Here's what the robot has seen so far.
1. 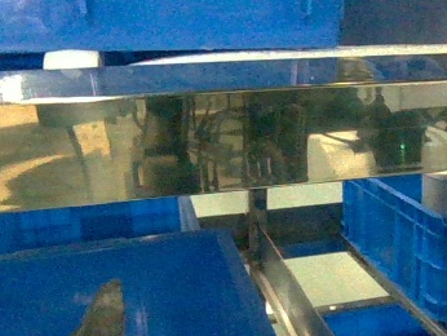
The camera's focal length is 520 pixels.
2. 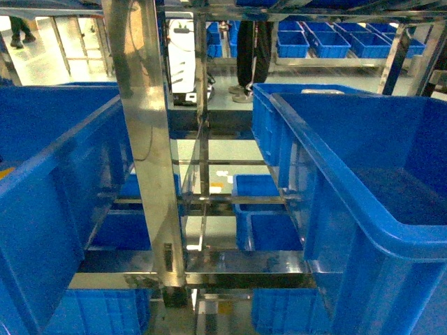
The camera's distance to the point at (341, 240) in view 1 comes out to 1065 mm.
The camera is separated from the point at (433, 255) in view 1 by 680 mm.
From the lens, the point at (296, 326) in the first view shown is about 746 mm away.
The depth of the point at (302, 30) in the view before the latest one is 263 mm.
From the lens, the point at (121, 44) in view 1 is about 249 mm away.
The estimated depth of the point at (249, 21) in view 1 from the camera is 258 mm.
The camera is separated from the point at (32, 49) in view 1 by 249 mm.
